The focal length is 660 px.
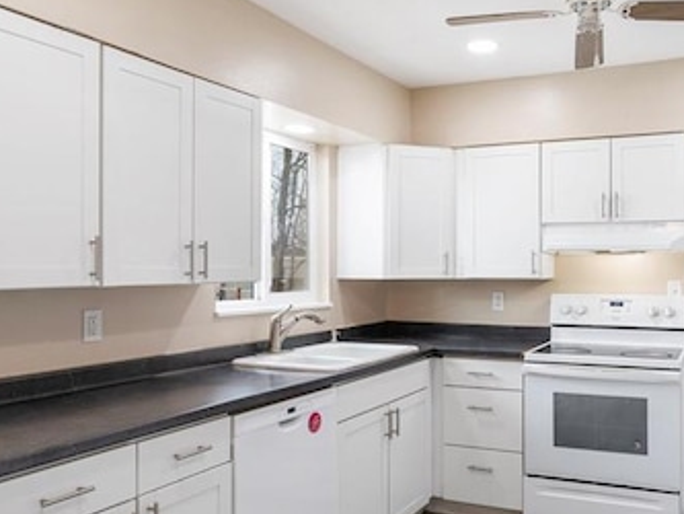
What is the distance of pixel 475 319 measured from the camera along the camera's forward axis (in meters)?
4.25

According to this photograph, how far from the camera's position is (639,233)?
3.47m

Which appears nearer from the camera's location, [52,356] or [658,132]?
[52,356]

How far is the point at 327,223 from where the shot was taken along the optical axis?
409 centimetres

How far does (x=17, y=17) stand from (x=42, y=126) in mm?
305

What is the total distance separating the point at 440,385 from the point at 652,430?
1167mm

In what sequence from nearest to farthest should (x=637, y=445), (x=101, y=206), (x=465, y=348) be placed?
(x=101, y=206) → (x=637, y=445) → (x=465, y=348)

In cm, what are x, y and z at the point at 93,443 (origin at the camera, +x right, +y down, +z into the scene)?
(-63, 49, 181)

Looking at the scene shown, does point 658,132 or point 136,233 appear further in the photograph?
point 658,132

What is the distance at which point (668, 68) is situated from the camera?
346 cm

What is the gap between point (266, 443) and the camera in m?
2.42

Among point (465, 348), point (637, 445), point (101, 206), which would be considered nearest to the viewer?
point (101, 206)

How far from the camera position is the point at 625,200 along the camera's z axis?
353cm

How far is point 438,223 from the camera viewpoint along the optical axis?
4056 mm

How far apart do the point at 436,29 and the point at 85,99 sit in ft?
5.66

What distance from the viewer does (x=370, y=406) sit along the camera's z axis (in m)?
3.11

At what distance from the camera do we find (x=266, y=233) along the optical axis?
3649 millimetres

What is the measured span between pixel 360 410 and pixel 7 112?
1.80 m

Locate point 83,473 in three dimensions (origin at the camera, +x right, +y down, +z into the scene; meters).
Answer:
(-0.65, 0.56, 1.80)

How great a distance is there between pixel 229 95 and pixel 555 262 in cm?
223

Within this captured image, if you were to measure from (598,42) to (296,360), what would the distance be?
191cm

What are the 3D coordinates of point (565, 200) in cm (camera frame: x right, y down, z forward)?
(130, -33, 371)

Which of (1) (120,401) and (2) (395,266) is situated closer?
(1) (120,401)
